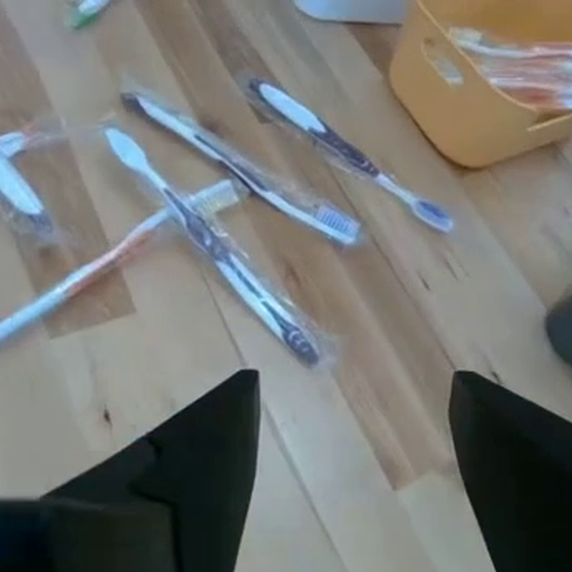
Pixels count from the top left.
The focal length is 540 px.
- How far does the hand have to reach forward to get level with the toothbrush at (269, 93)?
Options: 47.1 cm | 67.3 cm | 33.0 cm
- 33.0 cm
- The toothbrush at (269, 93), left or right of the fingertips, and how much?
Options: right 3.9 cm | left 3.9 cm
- left 3.9 cm
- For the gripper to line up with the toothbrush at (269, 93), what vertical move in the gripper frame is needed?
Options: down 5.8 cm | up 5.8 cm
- up 5.8 cm
